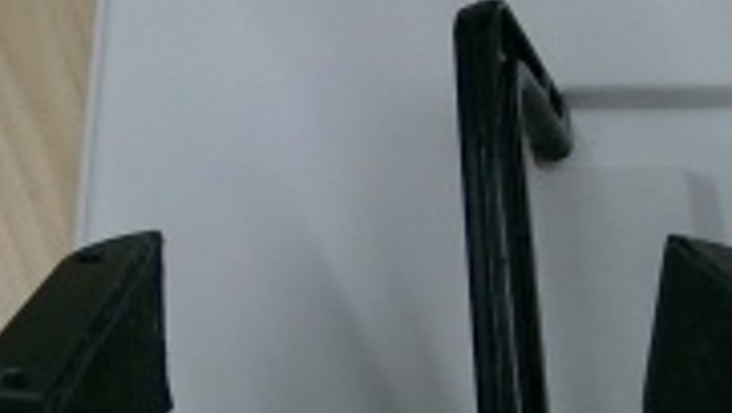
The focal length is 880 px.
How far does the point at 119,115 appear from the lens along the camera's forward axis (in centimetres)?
17.2

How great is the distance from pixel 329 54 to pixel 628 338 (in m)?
0.08

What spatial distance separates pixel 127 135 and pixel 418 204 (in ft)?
0.19

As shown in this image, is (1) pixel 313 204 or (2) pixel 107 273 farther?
(1) pixel 313 204

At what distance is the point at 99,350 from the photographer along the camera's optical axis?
3.10 inches

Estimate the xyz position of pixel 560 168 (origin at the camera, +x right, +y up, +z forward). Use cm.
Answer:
(3.7, 0.7, 17.4)

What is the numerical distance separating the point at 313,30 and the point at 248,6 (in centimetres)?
1.4

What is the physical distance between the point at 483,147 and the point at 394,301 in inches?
1.72

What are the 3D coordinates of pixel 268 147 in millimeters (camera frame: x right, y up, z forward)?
(-19, 11, 170)

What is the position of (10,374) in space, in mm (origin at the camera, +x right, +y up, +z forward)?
(-30, -14, 72)

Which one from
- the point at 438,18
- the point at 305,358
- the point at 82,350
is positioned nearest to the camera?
the point at 82,350

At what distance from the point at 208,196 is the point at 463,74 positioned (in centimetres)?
5.9

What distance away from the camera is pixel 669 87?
0.18 metres

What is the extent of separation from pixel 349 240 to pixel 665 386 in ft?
0.25

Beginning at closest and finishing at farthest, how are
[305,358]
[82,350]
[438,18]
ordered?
[82,350] → [305,358] → [438,18]

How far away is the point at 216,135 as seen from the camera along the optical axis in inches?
6.70

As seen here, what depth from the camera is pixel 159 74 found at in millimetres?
174

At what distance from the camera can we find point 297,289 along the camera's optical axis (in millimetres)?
162

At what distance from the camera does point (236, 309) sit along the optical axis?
0.525ft

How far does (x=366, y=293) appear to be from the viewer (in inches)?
6.37

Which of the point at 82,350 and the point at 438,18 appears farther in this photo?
the point at 438,18

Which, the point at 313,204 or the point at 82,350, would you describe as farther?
the point at 313,204

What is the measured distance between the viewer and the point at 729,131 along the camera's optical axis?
0.18 meters
